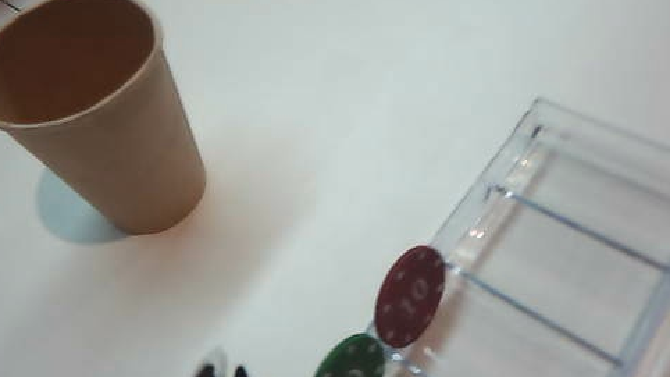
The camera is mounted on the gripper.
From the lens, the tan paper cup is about 21.9 centimeters away.
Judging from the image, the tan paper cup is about 10.6 centimeters long.
